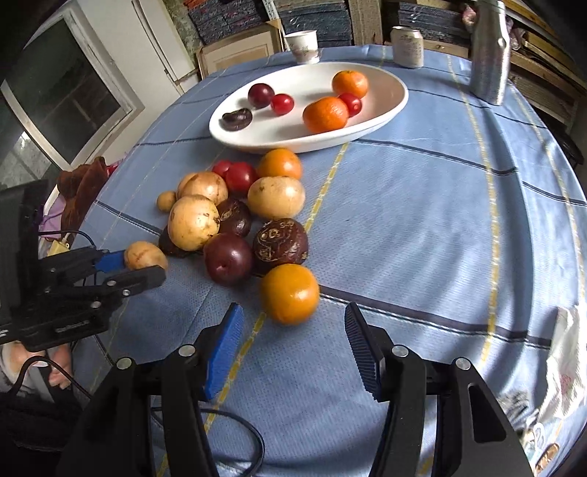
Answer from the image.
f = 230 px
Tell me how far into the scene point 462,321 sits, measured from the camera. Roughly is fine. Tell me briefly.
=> About 114mm.
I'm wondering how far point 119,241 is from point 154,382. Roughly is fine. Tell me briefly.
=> Approximately 282mm.
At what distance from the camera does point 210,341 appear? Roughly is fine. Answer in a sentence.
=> It's 84mm away.
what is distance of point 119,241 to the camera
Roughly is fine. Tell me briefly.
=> Roughly 251mm.
